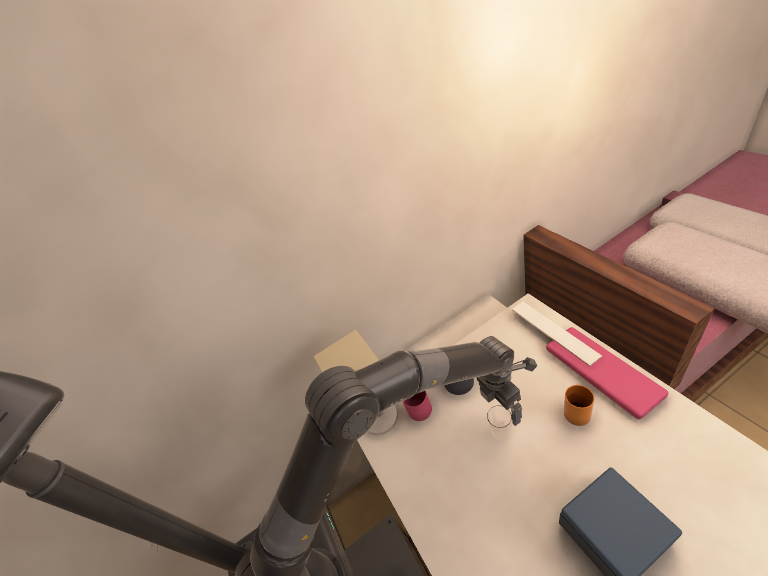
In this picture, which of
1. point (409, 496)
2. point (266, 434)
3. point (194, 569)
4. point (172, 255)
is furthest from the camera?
point (194, 569)

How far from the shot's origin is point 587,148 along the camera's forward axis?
4.654ft

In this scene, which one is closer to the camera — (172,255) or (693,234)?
(172,255)

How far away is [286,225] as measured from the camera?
0.980 meters

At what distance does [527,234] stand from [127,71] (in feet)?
4.323

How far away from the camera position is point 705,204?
5.575 feet

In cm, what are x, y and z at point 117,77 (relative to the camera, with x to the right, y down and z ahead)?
(-48.2, -38.1, 68.0)

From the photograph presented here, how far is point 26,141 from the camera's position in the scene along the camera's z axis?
66.3 cm

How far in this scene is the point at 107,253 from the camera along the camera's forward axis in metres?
0.811

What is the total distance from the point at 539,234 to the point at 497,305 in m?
0.320

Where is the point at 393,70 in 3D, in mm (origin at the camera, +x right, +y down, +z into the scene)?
(23, -531, 917)

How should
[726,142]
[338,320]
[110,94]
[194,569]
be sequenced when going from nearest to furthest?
[110,94] → [338,320] → [194,569] → [726,142]

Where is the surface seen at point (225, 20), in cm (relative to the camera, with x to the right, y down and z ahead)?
(-30.1, -50.9, 71.4)

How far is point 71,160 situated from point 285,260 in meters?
0.482

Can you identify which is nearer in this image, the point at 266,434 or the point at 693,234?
the point at 266,434

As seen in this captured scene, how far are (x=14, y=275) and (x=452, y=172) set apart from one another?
3.565 feet

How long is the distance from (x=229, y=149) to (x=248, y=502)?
52.50 inches

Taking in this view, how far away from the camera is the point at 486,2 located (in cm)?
94.6

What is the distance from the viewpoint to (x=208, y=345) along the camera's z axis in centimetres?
104.3

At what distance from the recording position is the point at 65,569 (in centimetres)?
119.0

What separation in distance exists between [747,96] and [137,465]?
9.720 ft

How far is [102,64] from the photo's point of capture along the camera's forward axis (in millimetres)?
662

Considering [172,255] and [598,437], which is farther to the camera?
[598,437]
